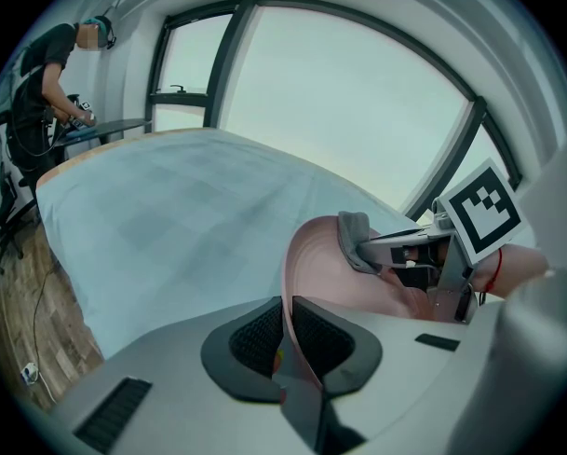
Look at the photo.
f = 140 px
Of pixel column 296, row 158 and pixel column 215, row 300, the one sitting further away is pixel column 296, row 158.
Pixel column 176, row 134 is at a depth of 38.8 cm.
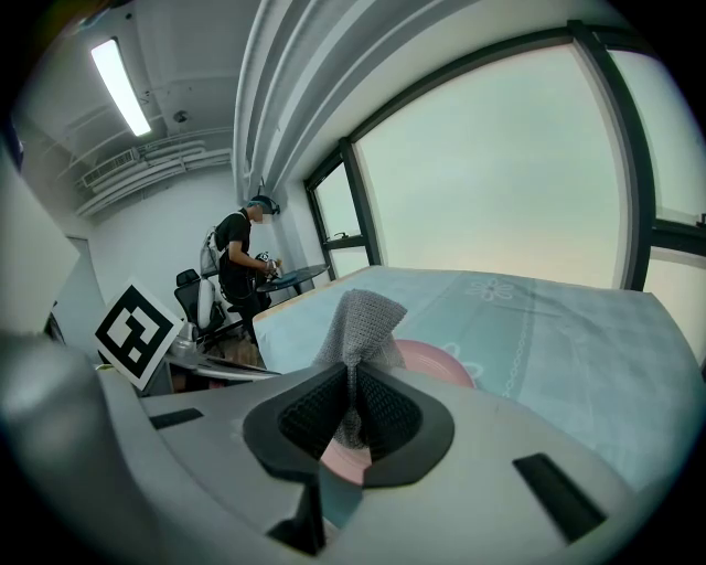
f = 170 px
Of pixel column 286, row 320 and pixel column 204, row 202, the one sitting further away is pixel column 204, row 202.
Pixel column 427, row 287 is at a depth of 58.8 cm.
